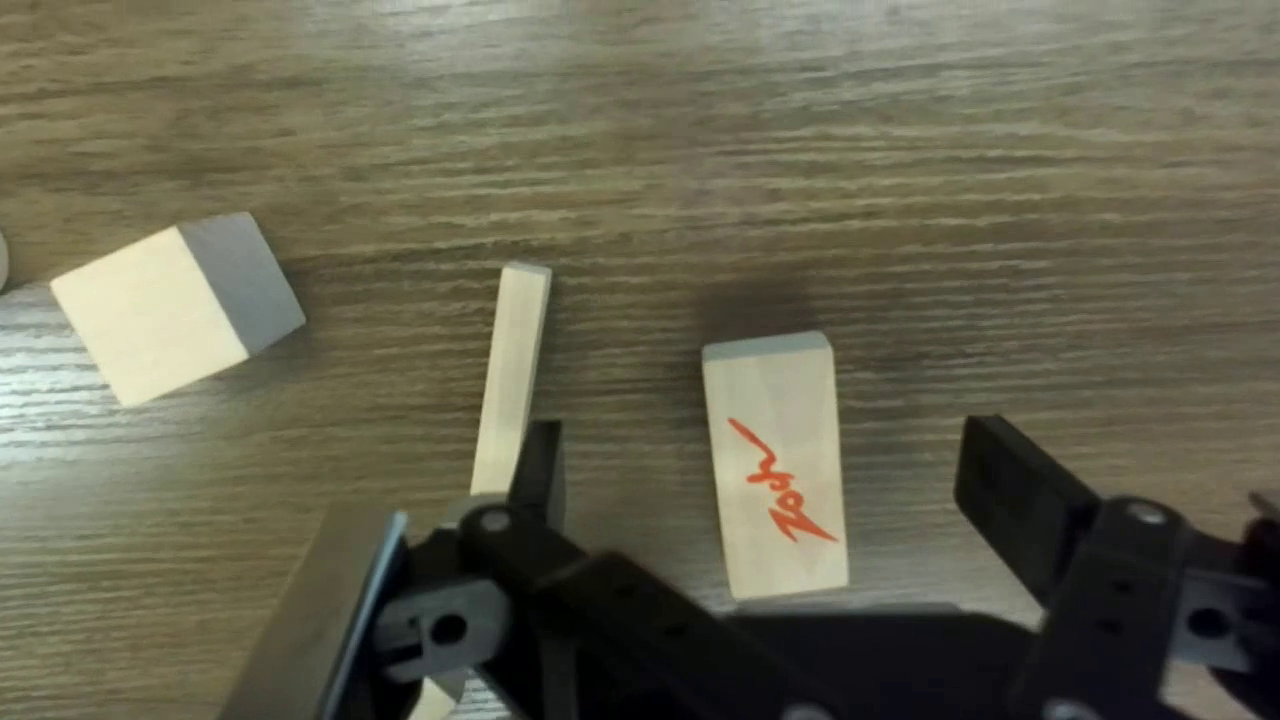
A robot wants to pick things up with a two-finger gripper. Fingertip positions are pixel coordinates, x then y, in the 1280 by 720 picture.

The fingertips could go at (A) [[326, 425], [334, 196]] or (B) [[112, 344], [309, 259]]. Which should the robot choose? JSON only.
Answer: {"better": "B", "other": "slips"}

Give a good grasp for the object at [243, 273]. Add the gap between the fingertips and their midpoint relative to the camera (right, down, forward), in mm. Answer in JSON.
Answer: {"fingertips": [[134, 158], [296, 426]], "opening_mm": 66, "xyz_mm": [-94, -14, 163]}

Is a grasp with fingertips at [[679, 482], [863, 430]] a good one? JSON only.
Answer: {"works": true}

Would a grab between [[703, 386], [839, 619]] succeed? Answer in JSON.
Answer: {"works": false, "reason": "finger_hits_object"}

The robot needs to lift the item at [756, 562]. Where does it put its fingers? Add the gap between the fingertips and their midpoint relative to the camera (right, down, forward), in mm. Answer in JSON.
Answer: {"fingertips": [[663, 467], [877, 443]], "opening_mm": 50, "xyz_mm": [30, 22, 173]}

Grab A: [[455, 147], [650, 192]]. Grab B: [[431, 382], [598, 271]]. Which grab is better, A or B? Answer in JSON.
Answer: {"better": "B", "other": "misses"}

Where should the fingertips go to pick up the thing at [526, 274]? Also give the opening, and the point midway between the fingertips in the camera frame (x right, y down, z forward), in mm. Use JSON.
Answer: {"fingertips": [[445, 359], [582, 385]], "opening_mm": 32, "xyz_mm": [-29, 2, 171]}

